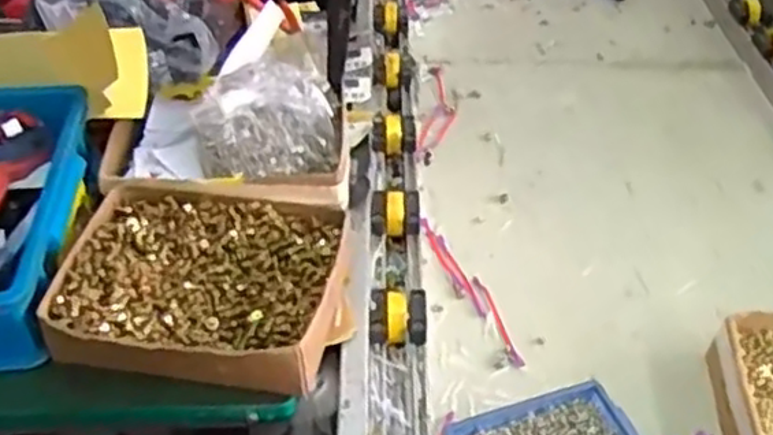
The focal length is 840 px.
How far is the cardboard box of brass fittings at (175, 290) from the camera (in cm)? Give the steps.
Endpoints: (44, 296), (351, 334)
Real size ~ 25.7 cm
Size in pixels = sqrt((351 - 44)**2 + (334 - 296)**2) = 309 px
Depth = focal length * real size / size in pixels = 840 * 25.7 / 309 = 69.9 cm
